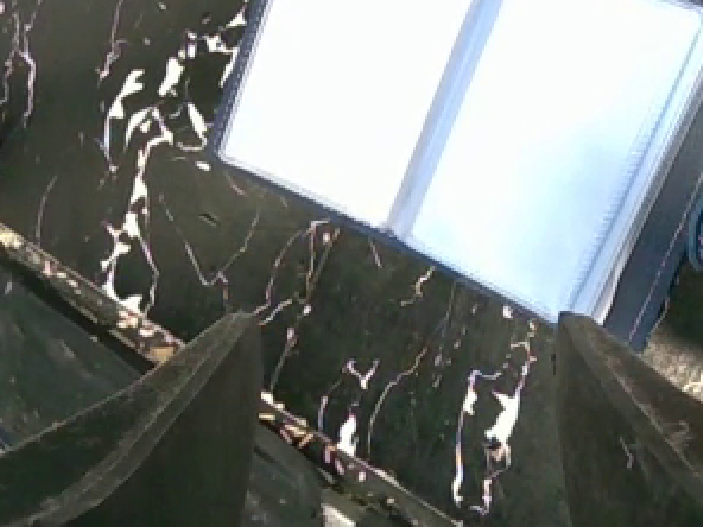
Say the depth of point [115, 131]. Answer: 35.7 cm
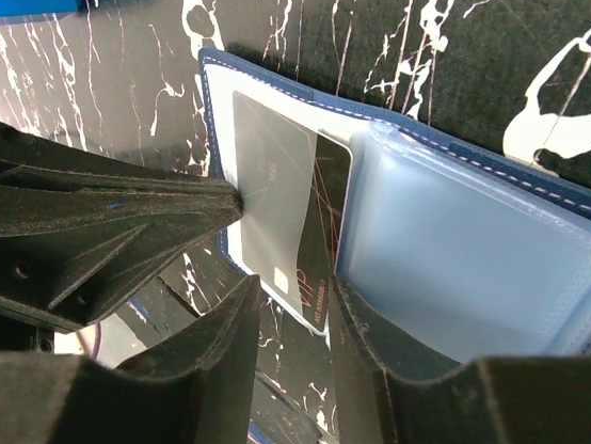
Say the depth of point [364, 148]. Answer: 11.5 cm
